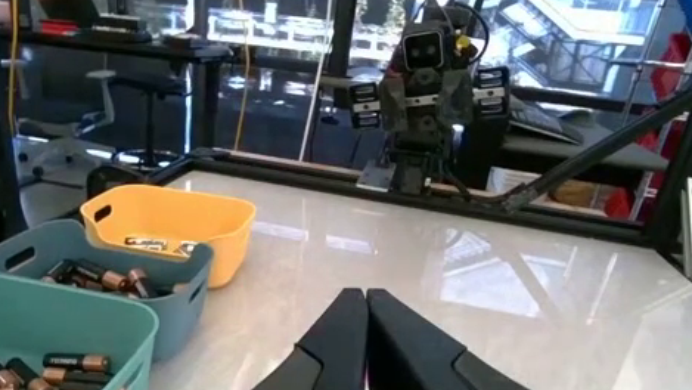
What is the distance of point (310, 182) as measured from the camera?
0.773 metres

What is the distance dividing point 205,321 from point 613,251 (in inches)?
22.62

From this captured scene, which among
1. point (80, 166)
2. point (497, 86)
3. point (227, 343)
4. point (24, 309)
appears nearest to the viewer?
point (24, 309)

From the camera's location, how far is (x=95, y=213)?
1.498 ft

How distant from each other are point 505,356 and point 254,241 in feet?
0.969

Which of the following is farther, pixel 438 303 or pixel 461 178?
pixel 461 178

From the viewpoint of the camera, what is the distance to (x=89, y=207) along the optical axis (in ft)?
1.450

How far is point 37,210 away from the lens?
257.7 cm

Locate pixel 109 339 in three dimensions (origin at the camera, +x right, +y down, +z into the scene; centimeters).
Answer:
(-15.6, 9.5, 29.6)

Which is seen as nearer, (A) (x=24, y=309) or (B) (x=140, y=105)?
(A) (x=24, y=309)

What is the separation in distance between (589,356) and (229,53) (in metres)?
2.125

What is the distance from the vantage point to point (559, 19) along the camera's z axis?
2976 millimetres

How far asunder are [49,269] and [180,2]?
9.582 ft

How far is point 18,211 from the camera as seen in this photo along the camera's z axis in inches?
79.99

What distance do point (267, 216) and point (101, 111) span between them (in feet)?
10.370

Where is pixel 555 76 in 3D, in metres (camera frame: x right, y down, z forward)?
(1.257, -0.711, 3.043)

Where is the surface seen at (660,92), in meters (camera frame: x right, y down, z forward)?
(1.439, -0.467, 2.345)

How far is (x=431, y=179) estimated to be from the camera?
30.58 inches

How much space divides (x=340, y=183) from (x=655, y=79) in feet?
7.392

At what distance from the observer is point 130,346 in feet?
0.968

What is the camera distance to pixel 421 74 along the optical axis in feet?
1.906

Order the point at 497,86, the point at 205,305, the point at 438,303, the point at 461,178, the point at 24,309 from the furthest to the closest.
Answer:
the point at 461,178 > the point at 497,86 > the point at 438,303 > the point at 205,305 > the point at 24,309

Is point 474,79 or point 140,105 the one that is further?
point 140,105
